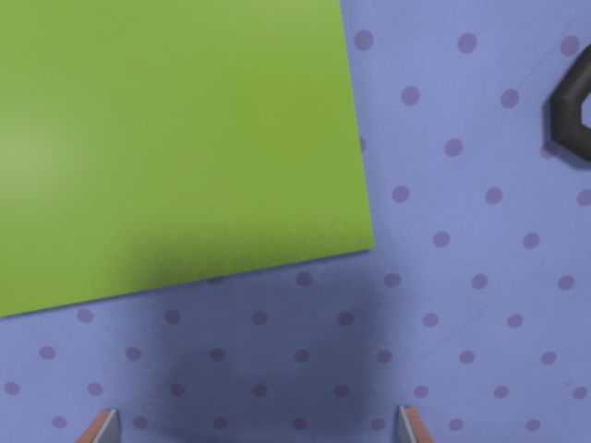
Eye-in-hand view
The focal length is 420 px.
What is the direct line distance between the tile @ column 171, row 144 and point column 109, row 109?
About 1.3 centimeters.
Checking: how far is point column 114, row 342 from point column 435, row 29?
They're about 10.1 centimeters apart.
From the camera, how far is the tile @ column 171, row 144?
Somewhere near 8.3 centimeters.
